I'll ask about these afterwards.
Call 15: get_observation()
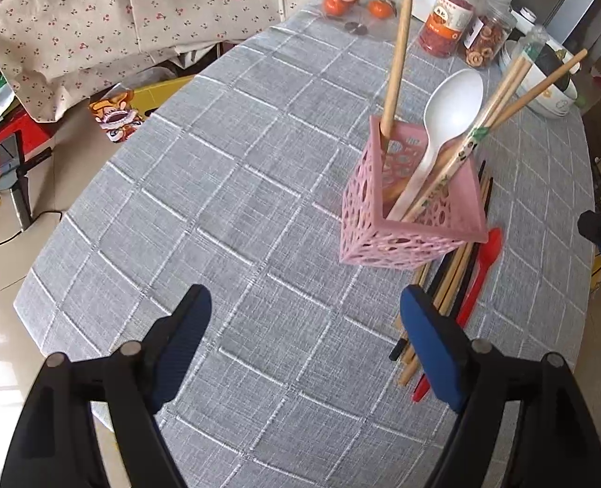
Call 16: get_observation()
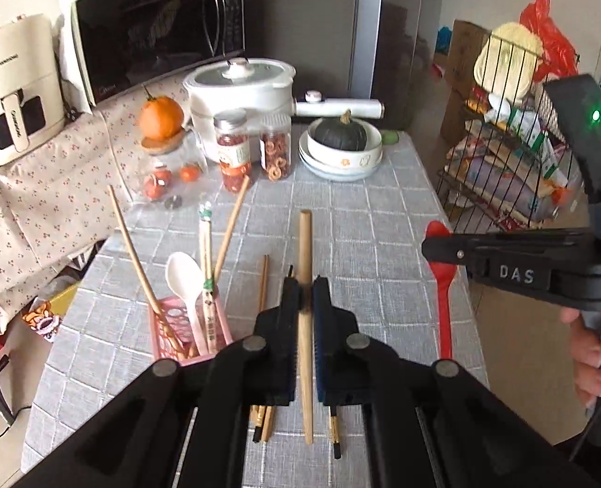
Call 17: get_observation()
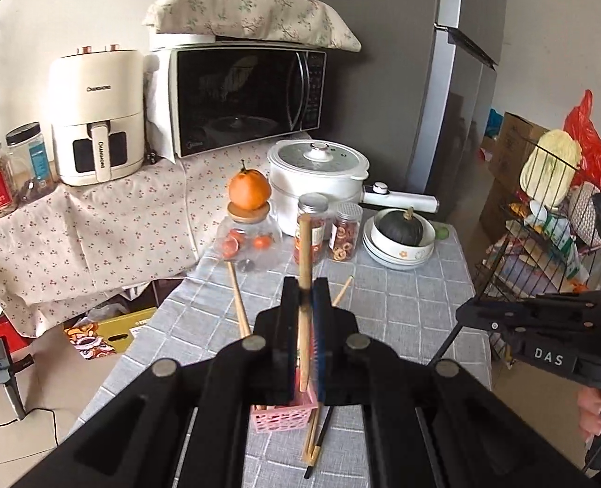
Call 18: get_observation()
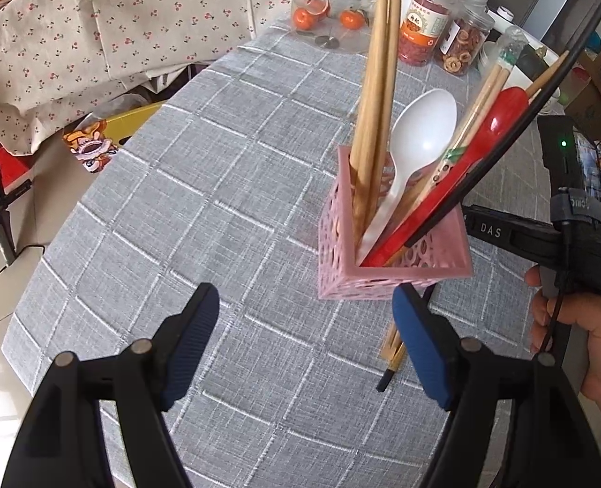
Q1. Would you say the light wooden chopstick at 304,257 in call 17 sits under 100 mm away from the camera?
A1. Nope

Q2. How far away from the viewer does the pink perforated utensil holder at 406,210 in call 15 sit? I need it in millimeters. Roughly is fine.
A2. 197 mm

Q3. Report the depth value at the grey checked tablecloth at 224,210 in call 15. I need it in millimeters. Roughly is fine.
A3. 236 mm

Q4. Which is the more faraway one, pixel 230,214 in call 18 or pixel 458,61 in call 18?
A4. Pixel 458,61 in call 18

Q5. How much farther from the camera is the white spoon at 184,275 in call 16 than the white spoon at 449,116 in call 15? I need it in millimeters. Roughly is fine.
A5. 105 mm

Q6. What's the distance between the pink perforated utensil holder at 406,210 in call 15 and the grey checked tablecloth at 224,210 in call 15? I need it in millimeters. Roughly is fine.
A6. 146 mm

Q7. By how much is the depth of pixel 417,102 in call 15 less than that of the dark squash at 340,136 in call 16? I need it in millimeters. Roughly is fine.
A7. 190 mm

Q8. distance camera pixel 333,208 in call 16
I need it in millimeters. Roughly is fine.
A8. 499 mm

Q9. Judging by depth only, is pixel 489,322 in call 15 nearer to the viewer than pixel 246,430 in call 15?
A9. Nope

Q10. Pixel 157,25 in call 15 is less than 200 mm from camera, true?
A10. Nope

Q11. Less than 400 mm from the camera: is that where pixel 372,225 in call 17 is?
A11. Nope

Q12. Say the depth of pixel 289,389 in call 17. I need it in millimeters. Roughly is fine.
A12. 73 mm

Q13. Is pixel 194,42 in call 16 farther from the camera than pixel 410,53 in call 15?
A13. Yep

